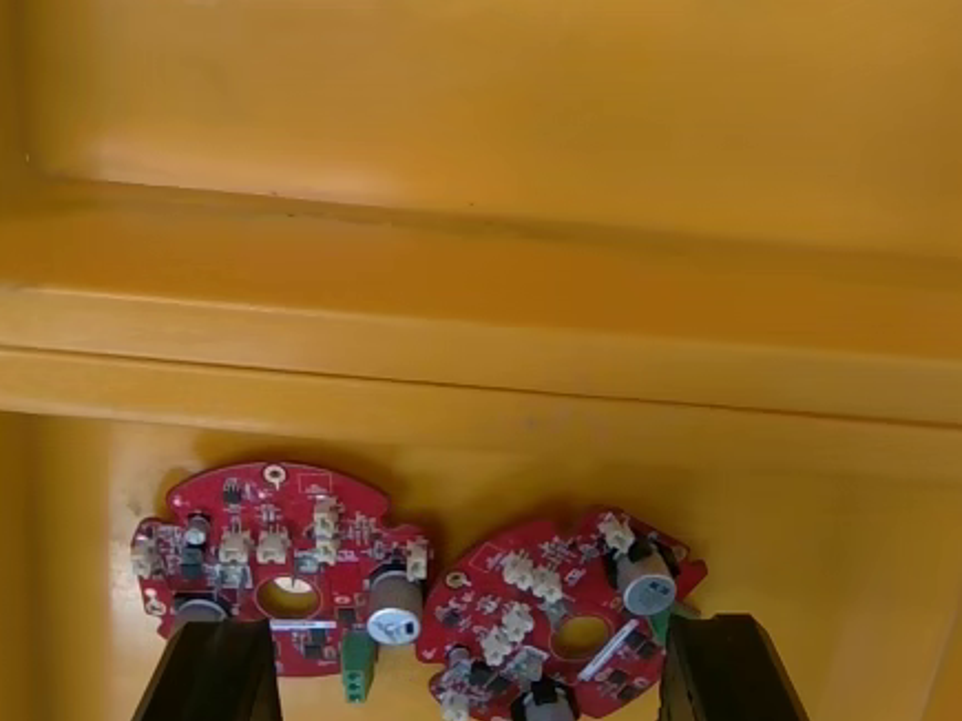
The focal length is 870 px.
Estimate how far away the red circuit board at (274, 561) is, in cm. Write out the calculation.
Real span ≈ 7.0 cm
Edges: (146, 519), (369, 592)
Span in pixels = sqrt((369 - 146)^2 + (592 - 519)^2) = 235 px
Distance = focal length * real span / span in pixels = 870 * 7.0 / 235 = 25.9 cm
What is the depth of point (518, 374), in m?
0.188
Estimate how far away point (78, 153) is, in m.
0.237
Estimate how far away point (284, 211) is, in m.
0.235
